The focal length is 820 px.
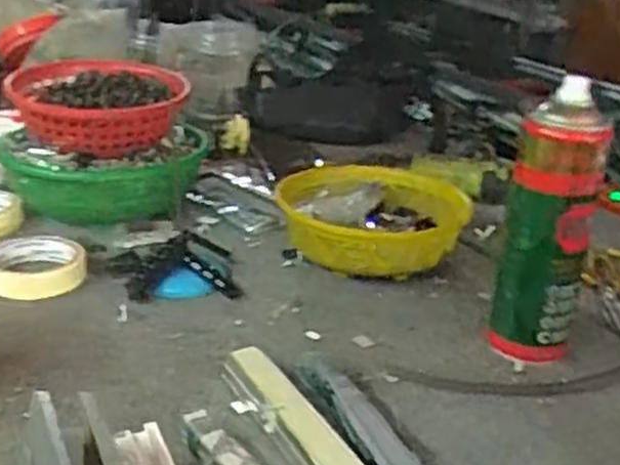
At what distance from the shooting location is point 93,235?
852mm

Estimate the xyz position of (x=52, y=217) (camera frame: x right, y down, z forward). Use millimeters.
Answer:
(-273, -16, 857)

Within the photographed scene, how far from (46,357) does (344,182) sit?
37.6 cm

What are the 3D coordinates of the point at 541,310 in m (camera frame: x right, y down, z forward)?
(0.184, 0.062, 0.659)

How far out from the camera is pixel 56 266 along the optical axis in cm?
74.7

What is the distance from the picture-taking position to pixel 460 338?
705mm

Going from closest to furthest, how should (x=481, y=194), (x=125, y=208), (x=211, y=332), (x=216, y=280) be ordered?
(x=211, y=332) < (x=216, y=280) < (x=125, y=208) < (x=481, y=194)

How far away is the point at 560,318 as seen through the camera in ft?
2.163

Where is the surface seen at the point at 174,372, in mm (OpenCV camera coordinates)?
(-105, 108, 629)

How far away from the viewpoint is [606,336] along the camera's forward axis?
28.04 inches

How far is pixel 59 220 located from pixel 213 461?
44.3cm

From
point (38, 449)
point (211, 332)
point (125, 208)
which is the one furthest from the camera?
point (125, 208)

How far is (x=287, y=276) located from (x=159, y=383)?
0.232 m

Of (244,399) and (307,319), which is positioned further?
(307,319)

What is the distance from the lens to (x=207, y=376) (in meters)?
0.616

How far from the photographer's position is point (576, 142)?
0.616m

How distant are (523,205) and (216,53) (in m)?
0.863

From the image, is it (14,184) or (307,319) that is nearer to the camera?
(307,319)

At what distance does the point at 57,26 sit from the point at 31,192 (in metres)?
0.410

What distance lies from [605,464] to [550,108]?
0.826 feet

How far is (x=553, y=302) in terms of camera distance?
65.2 centimetres

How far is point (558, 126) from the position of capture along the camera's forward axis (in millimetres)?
605

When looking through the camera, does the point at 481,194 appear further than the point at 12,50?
No
